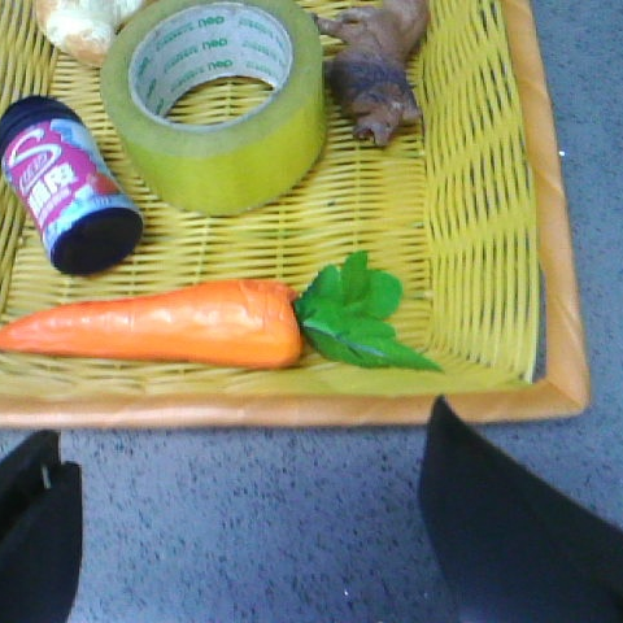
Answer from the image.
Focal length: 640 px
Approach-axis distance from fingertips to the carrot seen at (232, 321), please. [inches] 5.9 in
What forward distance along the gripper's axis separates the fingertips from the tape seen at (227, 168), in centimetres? 20.3 cm
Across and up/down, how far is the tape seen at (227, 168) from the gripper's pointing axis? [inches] left: 0.3 in, up: 0.9 in
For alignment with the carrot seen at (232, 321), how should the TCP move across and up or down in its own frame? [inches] left: 0.2 in, down: 1.3 in
